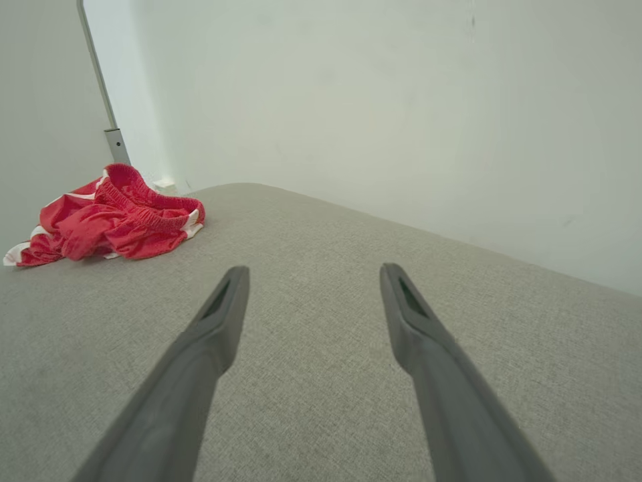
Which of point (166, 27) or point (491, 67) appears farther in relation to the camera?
point (166, 27)

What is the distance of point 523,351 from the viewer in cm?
21.8

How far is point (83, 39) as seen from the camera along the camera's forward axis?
932mm

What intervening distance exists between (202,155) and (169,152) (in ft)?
0.65

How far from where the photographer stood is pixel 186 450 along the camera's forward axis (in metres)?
0.06

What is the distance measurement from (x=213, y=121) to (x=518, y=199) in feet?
2.46

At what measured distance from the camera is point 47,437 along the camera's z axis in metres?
0.19

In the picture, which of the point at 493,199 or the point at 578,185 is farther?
the point at 493,199

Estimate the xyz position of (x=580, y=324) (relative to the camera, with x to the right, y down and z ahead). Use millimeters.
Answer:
(203, 65, 243)

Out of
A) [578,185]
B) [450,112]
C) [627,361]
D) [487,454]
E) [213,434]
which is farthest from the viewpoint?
[450,112]

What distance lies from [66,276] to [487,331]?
1.355 ft

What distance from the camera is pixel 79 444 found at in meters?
0.19

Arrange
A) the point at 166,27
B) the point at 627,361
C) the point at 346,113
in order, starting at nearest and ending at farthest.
the point at 627,361 < the point at 346,113 < the point at 166,27

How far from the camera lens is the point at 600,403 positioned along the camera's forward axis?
17.9cm

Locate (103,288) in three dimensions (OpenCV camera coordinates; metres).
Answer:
(-0.212, 0.047, 0.318)

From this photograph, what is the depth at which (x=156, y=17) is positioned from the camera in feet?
2.95

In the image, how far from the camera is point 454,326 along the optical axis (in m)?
0.24

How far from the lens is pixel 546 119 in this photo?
43.1 centimetres

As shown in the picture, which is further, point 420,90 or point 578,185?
point 420,90

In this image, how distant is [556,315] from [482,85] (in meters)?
0.35

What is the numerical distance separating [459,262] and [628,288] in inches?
11.94

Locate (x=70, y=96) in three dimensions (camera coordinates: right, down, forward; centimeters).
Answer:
(-70.2, -40.4, 93.7)

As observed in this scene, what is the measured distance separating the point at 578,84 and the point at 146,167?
3.863ft
